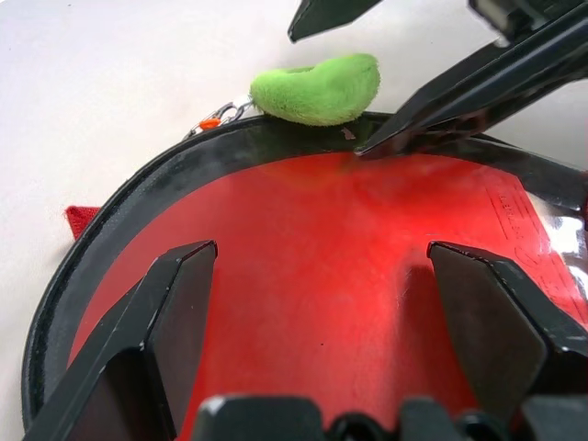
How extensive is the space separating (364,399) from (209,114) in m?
0.167

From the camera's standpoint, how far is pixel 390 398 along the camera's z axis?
0.089m

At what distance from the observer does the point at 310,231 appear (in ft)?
0.403

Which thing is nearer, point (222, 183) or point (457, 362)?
point (457, 362)

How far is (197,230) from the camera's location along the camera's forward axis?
127 millimetres

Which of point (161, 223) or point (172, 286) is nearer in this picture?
point (172, 286)

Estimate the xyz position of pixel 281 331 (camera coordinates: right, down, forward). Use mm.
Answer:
(-4, 30, 101)

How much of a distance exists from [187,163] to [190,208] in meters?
0.027

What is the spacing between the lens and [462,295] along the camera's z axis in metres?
0.087

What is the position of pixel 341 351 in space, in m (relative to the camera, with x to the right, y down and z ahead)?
(0.013, 0.035, 0.097)

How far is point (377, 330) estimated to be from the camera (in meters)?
0.100

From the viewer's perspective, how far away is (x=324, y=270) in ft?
0.370

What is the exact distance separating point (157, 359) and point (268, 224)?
0.232ft

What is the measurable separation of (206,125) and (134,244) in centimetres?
8.2

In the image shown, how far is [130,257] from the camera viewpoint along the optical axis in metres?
0.121

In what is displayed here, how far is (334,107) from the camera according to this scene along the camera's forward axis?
142 mm

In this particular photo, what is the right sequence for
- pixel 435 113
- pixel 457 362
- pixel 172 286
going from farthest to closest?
pixel 435 113
pixel 457 362
pixel 172 286

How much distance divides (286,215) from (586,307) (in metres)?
0.095

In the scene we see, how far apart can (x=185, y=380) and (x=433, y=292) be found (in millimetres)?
72

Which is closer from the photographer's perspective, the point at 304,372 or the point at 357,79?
the point at 304,372

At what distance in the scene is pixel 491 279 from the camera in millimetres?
73

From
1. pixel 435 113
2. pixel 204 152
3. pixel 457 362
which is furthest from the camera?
pixel 204 152

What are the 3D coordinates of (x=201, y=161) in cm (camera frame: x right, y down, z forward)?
(-3.9, -2.6, 15.1)
